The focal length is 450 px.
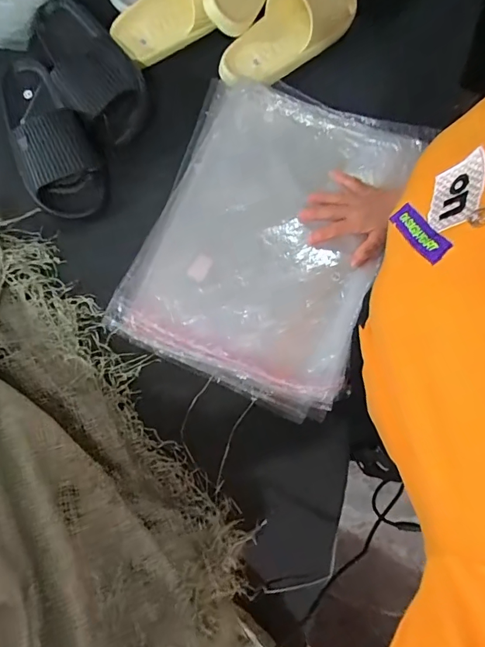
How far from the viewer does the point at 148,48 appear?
0.69 metres

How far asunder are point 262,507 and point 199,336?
0.23 metres

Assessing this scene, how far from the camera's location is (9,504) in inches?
18.43

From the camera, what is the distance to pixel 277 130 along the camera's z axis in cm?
64.3

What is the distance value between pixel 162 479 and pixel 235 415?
0.12 m

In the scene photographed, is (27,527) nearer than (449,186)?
No

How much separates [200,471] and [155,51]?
62.2 cm

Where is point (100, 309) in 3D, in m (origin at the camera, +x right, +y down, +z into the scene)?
(-0.200, -0.020, 0.633)

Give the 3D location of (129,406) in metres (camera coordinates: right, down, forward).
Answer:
(-0.150, 0.111, 0.594)

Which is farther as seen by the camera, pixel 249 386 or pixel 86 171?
pixel 86 171

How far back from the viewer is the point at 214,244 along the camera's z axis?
2.027 ft

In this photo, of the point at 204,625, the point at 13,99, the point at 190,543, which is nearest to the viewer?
the point at 204,625

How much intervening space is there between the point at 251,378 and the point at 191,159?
319mm

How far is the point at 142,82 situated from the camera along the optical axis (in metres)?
0.68

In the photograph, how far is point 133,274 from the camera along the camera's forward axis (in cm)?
60.9

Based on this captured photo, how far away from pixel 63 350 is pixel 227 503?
0.30 metres

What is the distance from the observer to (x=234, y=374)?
0.58 m

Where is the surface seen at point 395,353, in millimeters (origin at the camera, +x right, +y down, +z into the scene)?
(104, 21, 306)

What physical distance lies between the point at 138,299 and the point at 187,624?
0.37 m

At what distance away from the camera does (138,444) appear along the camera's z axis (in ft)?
1.90

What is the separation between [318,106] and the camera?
0.65m

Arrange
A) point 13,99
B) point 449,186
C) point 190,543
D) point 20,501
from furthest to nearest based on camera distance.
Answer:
1. point 13,99
2. point 190,543
3. point 20,501
4. point 449,186

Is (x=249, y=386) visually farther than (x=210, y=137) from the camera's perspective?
No
